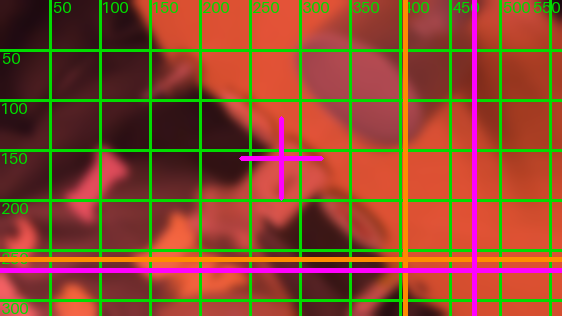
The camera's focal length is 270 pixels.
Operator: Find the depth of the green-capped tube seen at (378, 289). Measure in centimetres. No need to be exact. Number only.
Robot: 55
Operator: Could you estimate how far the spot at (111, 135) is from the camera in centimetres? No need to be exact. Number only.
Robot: 80
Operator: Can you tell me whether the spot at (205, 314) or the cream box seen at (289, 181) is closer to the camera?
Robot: spot at (205, 314)
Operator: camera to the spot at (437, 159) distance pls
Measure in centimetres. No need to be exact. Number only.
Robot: 27
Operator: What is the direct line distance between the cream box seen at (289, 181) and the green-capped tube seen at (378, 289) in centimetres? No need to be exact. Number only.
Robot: 37
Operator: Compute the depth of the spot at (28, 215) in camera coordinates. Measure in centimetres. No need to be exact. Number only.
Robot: 72
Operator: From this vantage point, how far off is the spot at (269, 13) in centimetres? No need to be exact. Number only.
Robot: 26
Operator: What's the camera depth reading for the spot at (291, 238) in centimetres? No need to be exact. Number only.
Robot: 79
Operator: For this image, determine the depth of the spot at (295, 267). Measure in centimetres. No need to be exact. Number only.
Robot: 78
